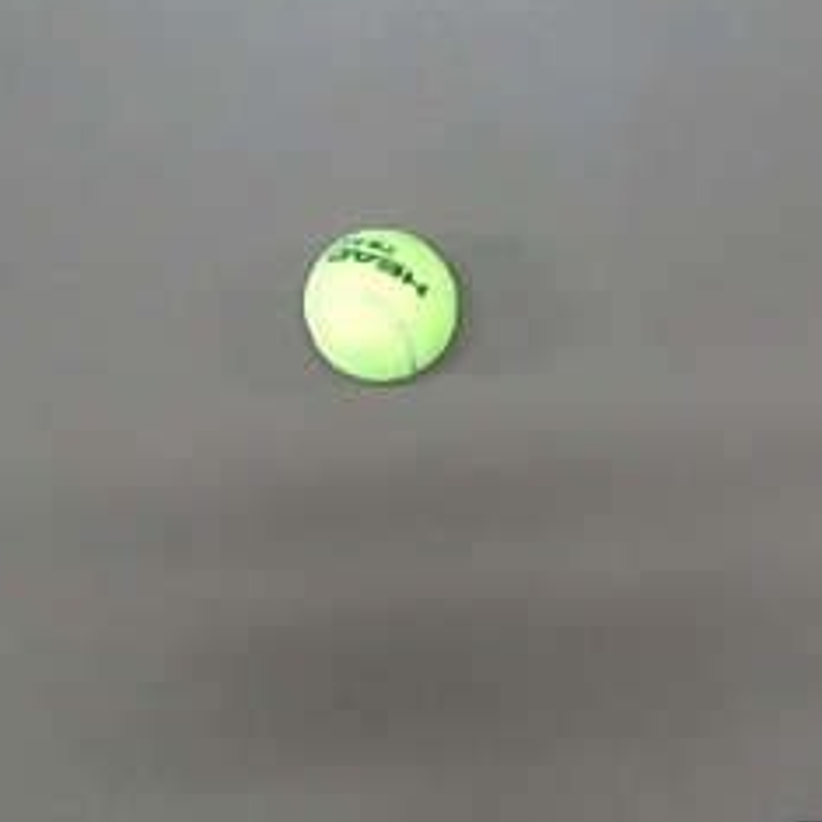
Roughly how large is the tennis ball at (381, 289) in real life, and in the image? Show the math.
Real size: about 6.5 cm
Edges: (381, 229), (381, 379)
Size in pixels = 379 - 229 = 150 px
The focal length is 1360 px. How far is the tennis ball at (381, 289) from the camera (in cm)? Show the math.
Depth = focal length * real size / size in pixels = 1360 * 6.5 / 150 = 58.9 cm
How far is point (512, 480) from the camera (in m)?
0.638
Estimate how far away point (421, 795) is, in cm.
66.2
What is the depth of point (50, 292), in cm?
62.6
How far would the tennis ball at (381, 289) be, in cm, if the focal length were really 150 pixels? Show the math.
Depth = focal length * real size / size in pixels = 150 * 6.5 / 150 = 6.5 cm
